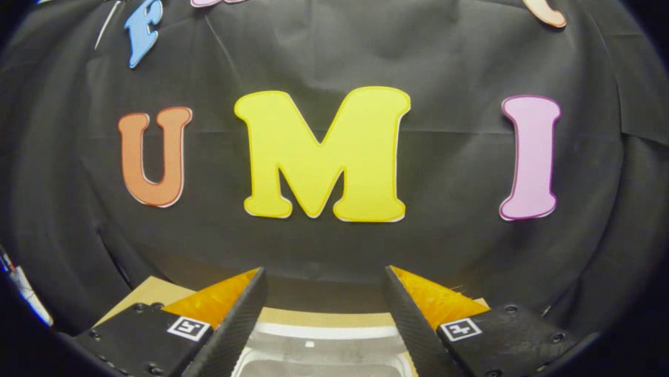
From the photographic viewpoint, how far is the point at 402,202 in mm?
436

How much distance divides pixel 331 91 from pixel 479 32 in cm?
35.7

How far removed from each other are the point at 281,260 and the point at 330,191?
211 mm

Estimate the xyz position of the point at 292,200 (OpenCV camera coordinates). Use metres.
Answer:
(-0.080, 0.024, 0.460)

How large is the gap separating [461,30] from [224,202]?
25.49 inches

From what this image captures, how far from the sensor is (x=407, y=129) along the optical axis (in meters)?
0.401

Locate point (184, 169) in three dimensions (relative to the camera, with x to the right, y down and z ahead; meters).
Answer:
(-0.337, -0.048, 0.473)

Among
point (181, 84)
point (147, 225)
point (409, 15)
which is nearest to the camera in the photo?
point (409, 15)

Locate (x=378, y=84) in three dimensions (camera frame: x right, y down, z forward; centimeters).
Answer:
(8.1, -20.7, 39.0)

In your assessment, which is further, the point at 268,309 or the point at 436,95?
the point at 268,309

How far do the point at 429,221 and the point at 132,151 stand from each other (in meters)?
0.745

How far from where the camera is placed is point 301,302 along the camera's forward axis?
53.7cm

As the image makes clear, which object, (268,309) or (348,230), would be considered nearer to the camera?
(348,230)

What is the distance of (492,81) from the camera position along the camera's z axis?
35.4 cm

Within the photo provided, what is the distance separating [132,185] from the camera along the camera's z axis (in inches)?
19.78

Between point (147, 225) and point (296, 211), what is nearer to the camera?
point (296, 211)

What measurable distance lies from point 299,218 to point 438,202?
0.881 ft

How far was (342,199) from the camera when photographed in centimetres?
44.7

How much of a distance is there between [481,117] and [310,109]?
320 millimetres

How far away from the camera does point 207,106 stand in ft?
1.420

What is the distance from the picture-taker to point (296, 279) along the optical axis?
516 millimetres

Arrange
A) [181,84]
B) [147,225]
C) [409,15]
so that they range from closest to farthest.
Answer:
[409,15], [181,84], [147,225]

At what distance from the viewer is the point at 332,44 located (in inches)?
15.06
